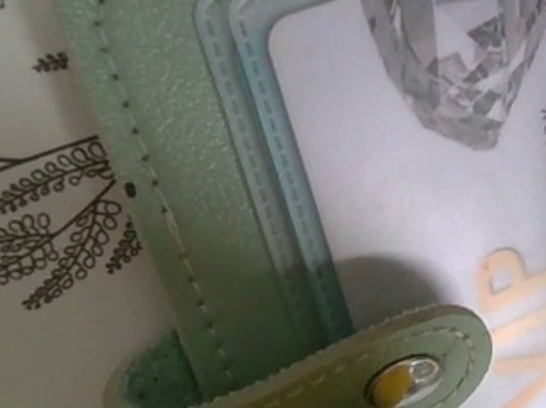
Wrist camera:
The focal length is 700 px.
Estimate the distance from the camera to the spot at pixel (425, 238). roughly 8.3cm
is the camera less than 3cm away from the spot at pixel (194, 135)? no
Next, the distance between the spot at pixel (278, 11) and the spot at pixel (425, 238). roughly 3.2cm
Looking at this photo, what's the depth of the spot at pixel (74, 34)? roughly 7.3cm
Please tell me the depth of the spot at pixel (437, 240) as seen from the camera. roughly 8.3cm
